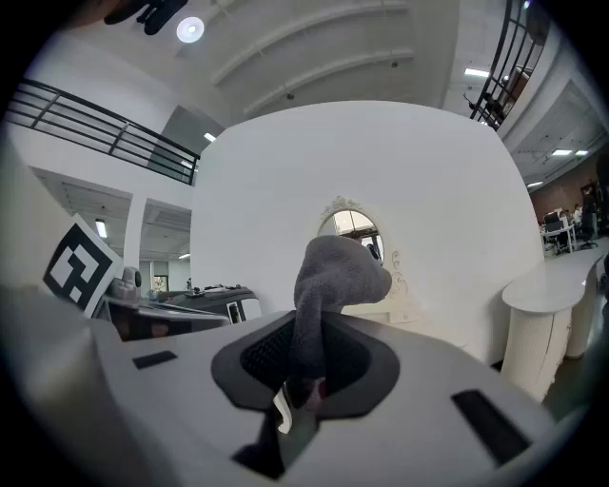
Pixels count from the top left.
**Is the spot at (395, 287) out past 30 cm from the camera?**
Yep.

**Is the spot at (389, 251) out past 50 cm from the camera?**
Yep.

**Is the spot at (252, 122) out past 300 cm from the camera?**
Nope.

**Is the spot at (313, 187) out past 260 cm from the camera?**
Nope.

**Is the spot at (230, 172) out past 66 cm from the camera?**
Yep.

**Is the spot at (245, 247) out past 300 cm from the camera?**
Nope.

